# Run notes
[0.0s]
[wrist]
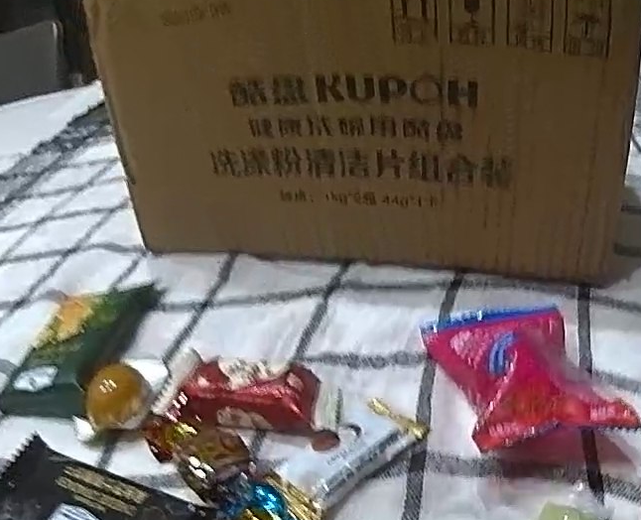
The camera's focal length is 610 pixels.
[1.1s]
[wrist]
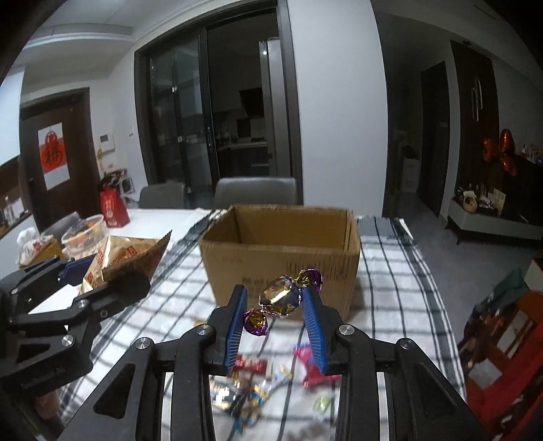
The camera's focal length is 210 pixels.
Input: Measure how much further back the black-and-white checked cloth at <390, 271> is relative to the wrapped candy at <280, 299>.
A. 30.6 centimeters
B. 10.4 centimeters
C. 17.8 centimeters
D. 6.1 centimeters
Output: A
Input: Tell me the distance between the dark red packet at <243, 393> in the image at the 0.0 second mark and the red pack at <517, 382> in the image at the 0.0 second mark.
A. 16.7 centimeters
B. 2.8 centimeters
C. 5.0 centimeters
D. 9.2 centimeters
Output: D
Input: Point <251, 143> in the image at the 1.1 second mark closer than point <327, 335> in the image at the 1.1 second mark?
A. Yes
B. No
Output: B
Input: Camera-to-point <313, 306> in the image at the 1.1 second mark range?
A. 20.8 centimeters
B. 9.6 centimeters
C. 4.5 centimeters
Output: B
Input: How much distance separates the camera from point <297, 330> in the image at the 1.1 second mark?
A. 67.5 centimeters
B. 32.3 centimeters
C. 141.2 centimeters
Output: B
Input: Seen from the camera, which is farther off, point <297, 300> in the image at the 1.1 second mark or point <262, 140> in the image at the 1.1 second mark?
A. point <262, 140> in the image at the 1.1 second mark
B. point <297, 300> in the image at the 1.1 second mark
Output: A
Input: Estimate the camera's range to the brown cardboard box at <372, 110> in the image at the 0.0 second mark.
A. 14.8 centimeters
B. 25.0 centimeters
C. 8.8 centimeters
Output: B
